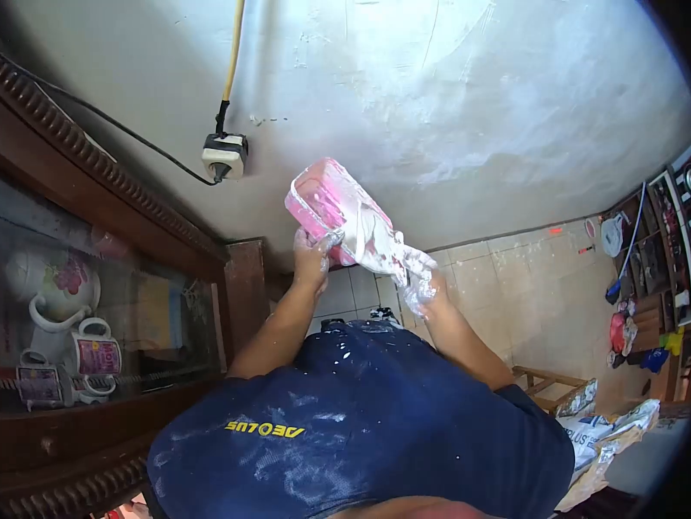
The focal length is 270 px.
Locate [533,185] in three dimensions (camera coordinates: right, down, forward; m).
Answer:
(0.784, -0.289, 0.862)

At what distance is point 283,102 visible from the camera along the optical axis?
358 mm

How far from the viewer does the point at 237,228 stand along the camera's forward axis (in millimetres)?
767

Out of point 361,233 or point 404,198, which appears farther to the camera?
point 404,198

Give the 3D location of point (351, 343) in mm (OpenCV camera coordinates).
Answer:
(10, 123, 377)

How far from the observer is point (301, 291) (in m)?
0.417

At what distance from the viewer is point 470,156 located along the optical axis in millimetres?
614

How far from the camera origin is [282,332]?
0.401 m

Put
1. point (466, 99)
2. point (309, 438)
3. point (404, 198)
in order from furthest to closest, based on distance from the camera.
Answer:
point (404, 198) → point (466, 99) → point (309, 438)

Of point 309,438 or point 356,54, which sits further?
point 356,54

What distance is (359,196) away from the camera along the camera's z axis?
1.580 feet

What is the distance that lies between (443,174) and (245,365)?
0.671 m

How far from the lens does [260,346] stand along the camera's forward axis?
39.8 centimetres

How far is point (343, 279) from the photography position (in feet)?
4.755

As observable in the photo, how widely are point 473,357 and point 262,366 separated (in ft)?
1.113

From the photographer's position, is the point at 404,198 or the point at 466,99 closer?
the point at 466,99

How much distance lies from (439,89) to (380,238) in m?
0.290

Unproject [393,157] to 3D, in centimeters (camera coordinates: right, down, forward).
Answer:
(11.6, -23.4, 58.0)

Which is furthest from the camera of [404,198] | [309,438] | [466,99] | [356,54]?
[404,198]

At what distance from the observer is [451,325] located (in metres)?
0.385

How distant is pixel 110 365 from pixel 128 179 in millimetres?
313

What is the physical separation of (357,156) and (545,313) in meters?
1.852

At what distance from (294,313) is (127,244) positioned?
1.063ft
